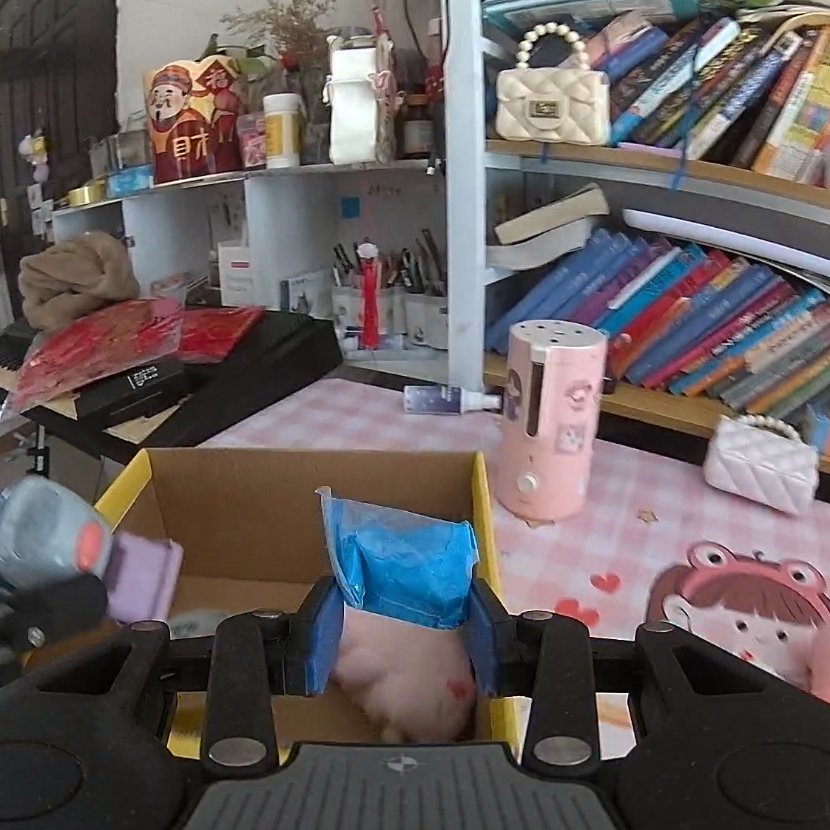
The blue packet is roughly 3.8 cm across.
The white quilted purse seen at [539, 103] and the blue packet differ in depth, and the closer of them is the blue packet.
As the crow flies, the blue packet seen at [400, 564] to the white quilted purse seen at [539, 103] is 56.7 cm.
